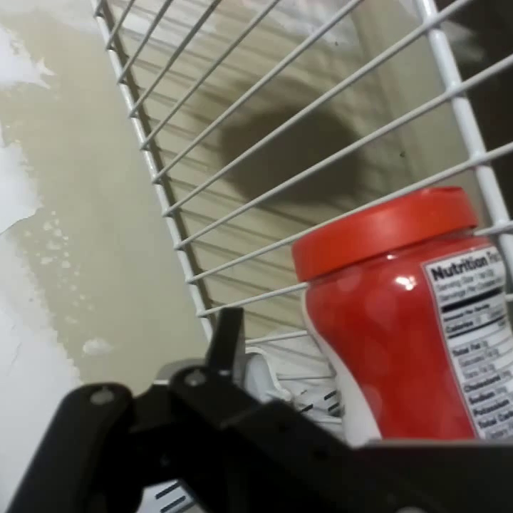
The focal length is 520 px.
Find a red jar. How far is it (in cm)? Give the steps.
Location: (410, 330)
Edge pixels: (330, 357), (506, 310)
Apparent size = √((506 - 330)² + (357 - 310)²) = 182 px
Real size ≈ 5.6 cm
Distance = focal length · real size / apparent size = 520 · 5.6 / 182 = 16.0 cm
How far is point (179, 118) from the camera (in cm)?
43.7
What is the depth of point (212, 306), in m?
0.411
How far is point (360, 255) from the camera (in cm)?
15.4
